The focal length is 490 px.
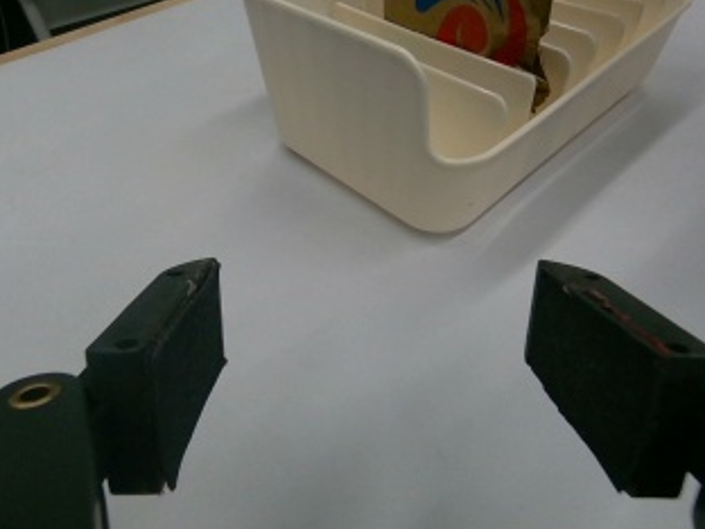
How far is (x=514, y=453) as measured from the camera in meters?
0.169

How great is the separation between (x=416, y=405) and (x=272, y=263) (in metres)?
0.093

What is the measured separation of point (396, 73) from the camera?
0.181 m

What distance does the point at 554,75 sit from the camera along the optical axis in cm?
23.1

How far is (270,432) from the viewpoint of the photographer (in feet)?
0.573

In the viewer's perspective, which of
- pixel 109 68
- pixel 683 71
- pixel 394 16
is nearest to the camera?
pixel 394 16

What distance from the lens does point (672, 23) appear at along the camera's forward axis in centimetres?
27.9

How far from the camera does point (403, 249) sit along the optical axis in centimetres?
23.3

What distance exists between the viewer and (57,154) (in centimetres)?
28.9

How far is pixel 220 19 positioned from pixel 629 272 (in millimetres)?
371

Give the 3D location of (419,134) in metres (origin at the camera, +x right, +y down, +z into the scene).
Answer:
(0.026, -0.051, 0.193)

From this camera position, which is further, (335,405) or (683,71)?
(683,71)

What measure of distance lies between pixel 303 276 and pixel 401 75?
95mm

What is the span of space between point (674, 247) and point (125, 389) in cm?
24.5

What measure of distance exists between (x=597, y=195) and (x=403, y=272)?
0.374 ft

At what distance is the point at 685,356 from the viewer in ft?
0.222

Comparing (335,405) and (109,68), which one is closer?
(335,405)

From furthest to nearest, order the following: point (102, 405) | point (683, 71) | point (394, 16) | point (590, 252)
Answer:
point (683, 71) > point (394, 16) > point (590, 252) > point (102, 405)

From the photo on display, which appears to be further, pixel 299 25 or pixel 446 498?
pixel 299 25

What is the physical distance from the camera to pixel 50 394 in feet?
0.211

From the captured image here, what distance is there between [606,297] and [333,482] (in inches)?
4.48

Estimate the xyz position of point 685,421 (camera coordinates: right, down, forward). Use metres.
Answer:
(0.047, 0.022, 0.070)

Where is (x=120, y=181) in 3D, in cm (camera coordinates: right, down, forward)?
(-13.1, -4.7, 27.1)
